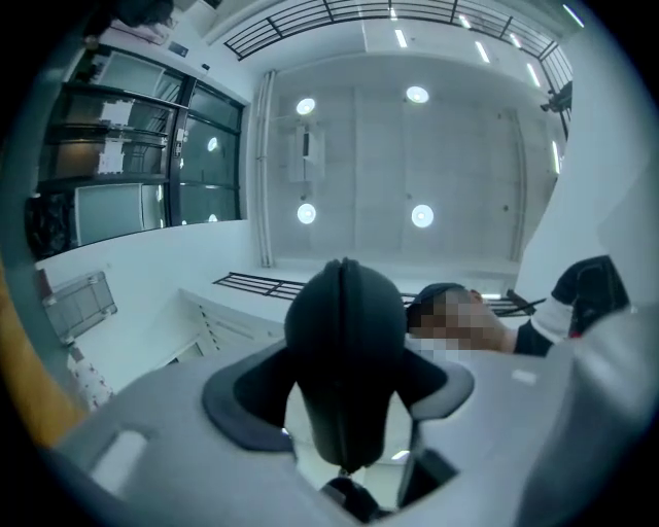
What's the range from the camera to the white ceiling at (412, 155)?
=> 329.4cm
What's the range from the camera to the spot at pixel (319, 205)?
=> 408.2cm
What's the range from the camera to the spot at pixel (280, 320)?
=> 144.2cm
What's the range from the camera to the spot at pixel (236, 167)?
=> 306.3cm
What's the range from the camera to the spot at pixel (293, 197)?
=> 388.5cm
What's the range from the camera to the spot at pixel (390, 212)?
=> 385.9cm
